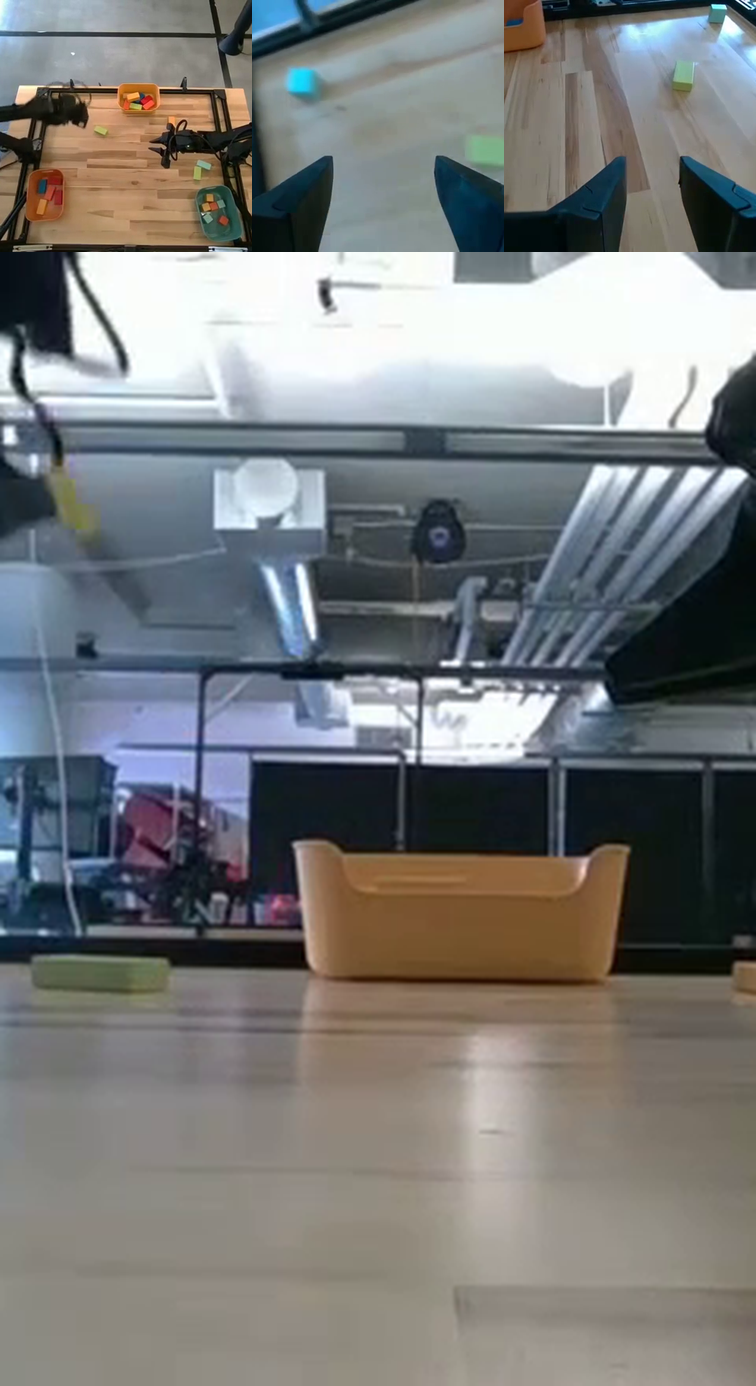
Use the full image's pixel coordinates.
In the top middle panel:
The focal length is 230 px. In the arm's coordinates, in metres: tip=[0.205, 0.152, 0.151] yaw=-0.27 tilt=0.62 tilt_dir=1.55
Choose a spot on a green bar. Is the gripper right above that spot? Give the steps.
Green bar: pixel (501, 152)
Going straight down, the gripper lands at: (399, 178)
Offset right in the image ≈ 0.118 m
Offset up in the image ≈ 0.028 m
Image right, in the arm's axes = (cos(yaw), sin(yaw)) = (cos(-0.27), sin(-0.27)) = (0.964, -0.267)
Image up, in the arm's axes = (-sin(yaw), cos(yaw)) = (0.267, 0.964)
Move = offset right × image right + offset up × image up = 0.118 × (0.964, -0.267) + 0.028 × (0.267, 0.964) = (0.121, -0.005) m
New position = tip + move = (0.205, 0.152) + (0.121, -0.005) = (0.326, 0.147) m
Distance to move = √(0.121² + (-0.005)²) = 0.121 m
Lined up (within 0.02 m)? 0.121 ≥ 0.02, so no
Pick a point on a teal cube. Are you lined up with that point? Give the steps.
Teal cube: pixel (301, 83)
Going straight down, the gripper lands at: (399, 178)
Offset right in the image ≈ -0.118 m
Offset up in the image ≈ 0.119 m
Image right, in the arm's axes = (cos(yaw), sin(yaw)) = (cos(-0.27), sin(-0.27)) = (0.964, -0.267)
Image up, in the arm's axes = (-sin(yaw), cos(yaw)) = (0.267, 0.964)
Move = offset right × image right + offset up × image up = -0.118 × (0.964, -0.267) + 0.119 × (0.267, 0.964) = (-0.082, 0.146) m
New position = tip + move = (0.205, 0.152) + (-0.082, 0.146) = (0.123, 0.298) m
Distance to move = √((-0.082)² + 0.146²) = 0.167 m
Lined up (within 0.02 m)? 0.167 ≥ 0.02, so no
